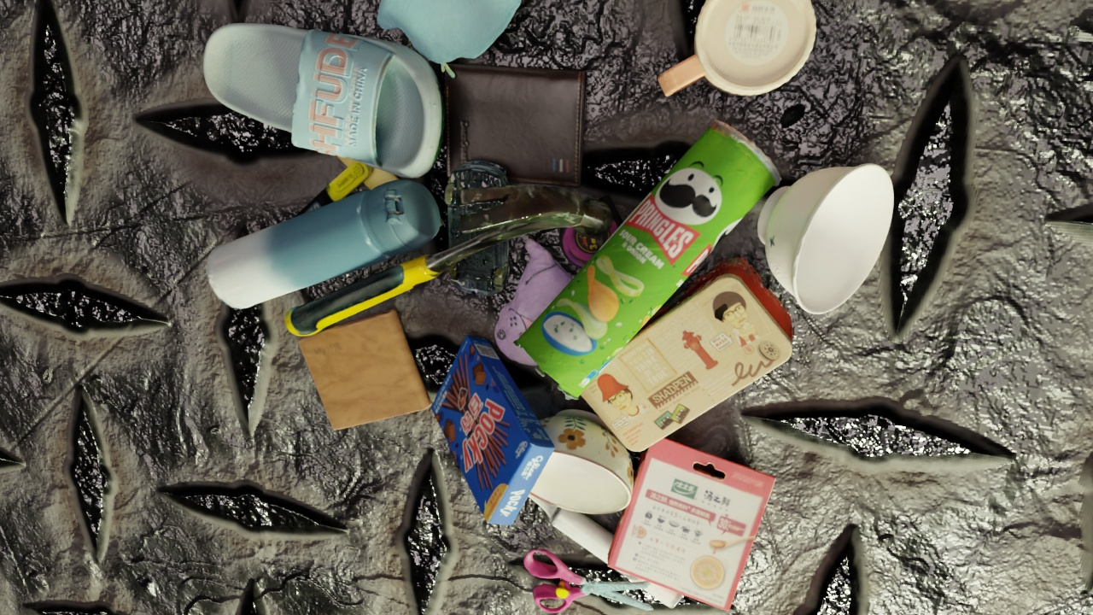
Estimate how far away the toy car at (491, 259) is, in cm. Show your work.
Edges: (478, 160), (477, 294)
Actual size parallel to the image plane ≈ 11.7 cm
Apparent size = √((478 − 477)² + (294 − 160)²) = 134 px
Focal length ≈ 780 px
Distance from the camera = focal length × actual size / apparent size = 780 × 11.7 / 134 = 68.1 cm
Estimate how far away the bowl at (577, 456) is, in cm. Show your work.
Edges: (582, 410), (582, 513)
Actual size parallel to the image plane ≈ 9.2 cm
Apparent size = 513 − 410 = 103 px
Distance from the camera = focal length × actual size / apparent size = 780 × 9.2 / 103 = 69.7 cm
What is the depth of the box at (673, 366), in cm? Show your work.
Edges: (610, 431), (776, 296)
Actual size parallel to the image plane ≈ 18.0 cm
Apparent size = √((776 − 610)² + (431 − 296)²) = 214 px
Distance from the camera = focal length × actual size / apparent size = 780 × 18.0 / 214 = 65.6 cm
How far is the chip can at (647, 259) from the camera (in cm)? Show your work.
Edges: (753, 144), (542, 372)
Actual size parallel to the image plane ≈ 24.4 cm
Apparent size = √((753 − 542)² + (372 − 144)²) = 311 px
Distance from the camera = focal length × actual size / apparent size = 780 × 24.4 / 311 = 61.2 cm
